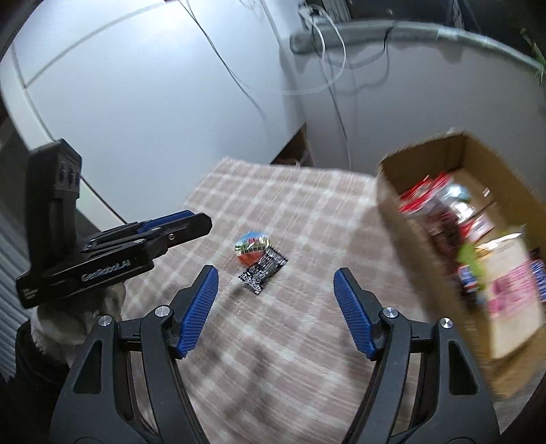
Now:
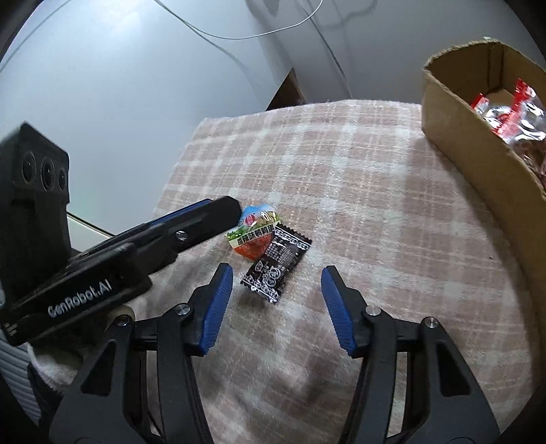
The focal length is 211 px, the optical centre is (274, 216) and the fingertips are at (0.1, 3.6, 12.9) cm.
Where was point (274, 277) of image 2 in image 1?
[260, 277]
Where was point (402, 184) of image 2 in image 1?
[352, 234]
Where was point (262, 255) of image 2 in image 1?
[254, 263]
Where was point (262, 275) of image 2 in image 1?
[253, 274]
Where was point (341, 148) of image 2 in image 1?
[319, 205]
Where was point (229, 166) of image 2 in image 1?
[240, 201]
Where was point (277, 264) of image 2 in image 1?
[264, 269]
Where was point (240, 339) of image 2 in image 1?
[228, 316]
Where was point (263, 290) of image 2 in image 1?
[252, 284]
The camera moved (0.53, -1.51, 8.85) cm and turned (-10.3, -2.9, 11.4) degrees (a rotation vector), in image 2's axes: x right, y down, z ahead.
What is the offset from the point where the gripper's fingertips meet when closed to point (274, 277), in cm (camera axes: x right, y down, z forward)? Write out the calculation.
Same point in image 1: (260, 277)
Lens distortion: small
With the camera's turn undone = (260, 277) rotated by (10.3, 2.9, -11.4) degrees = (279, 238)
Shift in y = 238 − 277 = -39 px
Pixels from centre = 238 − 216 = 22 px
Depth = (focal length × move down − pixels from centre × move ahead) / shift = (211 × (-1.51) − 22 × 8.85) / (-39) = (-318.61 − 194.7) / (-39) = -513.31 / (-39) = 13.2 cm
Right of the camera = (x − centre x) × depth / focal length = (274 − 274) × 13.2 / 211 = 0.0 cm
Down from the camera = (y − centre y) × depth / focal length = (277 − 216) × 13.2 / 211 = 3.8 cm
From the fingertips = (right, down, depth) − fingertips = (0.0, 3.8, 13.2) − (0.1, 3.6, 12.9) = (-0.1, 0.2, 0.3) cm
If I closed now, would that point be between the fingertips? yes
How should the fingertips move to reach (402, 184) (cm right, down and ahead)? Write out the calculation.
Same point in image 1: (352, 234)
Lens distortion: too large to triangulate
Estimated depth ≈ 12.5 cm
Right of the camera ≈ 8.8 cm
Down from the camera ≈ -2.2 cm
From the fingertips = (right, down, depth) − fingertips = (8.8, -2.2, 12.5) − (0.1, 3.6, 12.9) = (8.7, -5.8, -0.4) cm
If I closed now, would that point be between the fingertips? no
